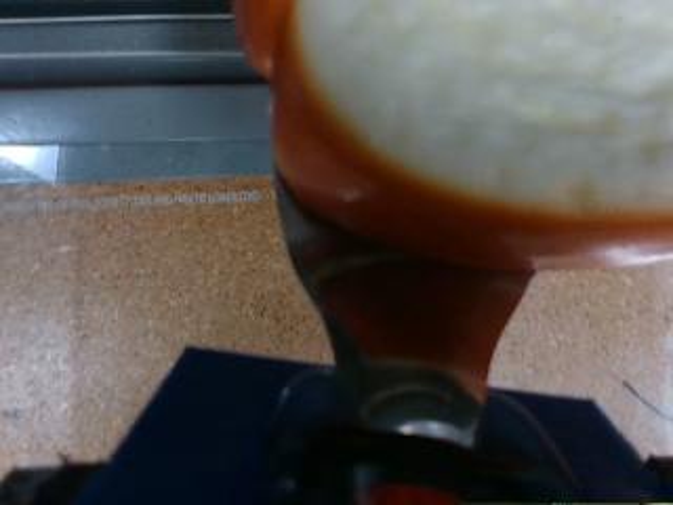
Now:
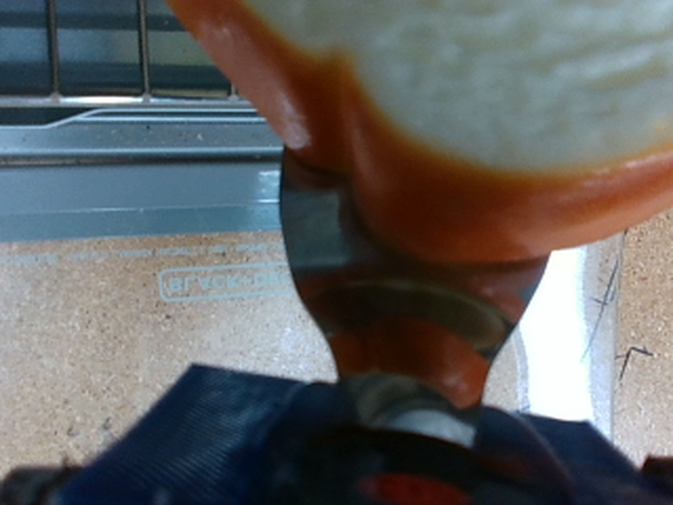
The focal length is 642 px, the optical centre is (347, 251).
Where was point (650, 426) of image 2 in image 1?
out of view
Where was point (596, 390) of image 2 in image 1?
out of view
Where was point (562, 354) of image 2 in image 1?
out of view
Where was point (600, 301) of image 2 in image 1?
out of view
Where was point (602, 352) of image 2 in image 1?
out of view
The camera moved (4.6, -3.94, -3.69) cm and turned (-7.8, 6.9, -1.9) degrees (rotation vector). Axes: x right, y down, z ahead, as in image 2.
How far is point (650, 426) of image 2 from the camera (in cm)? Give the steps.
Same point in image 1: out of view, so can't triangulate
Depth by eye ≈ 33.0 cm
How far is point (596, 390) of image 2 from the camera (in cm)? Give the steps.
Same point in image 1: out of view, so can't triangulate
Depth by eye ≈ 32.1 cm
